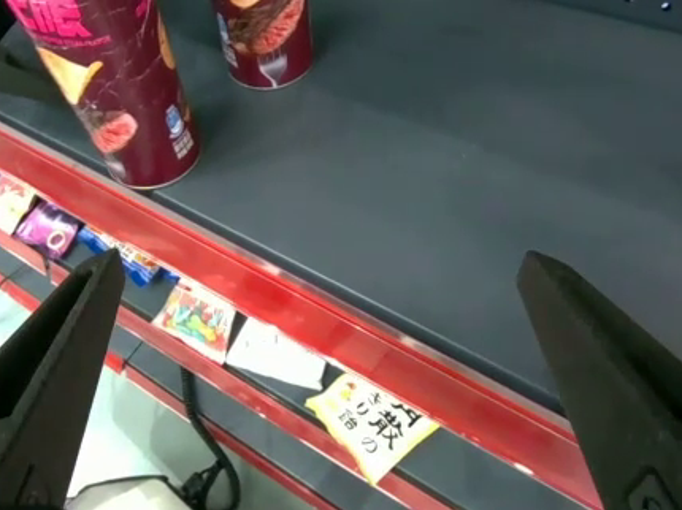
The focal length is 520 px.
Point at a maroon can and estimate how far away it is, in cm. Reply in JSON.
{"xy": [102, 46], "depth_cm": 23.9}
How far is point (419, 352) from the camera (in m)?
0.260
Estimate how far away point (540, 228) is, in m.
0.289
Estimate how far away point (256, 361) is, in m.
0.701
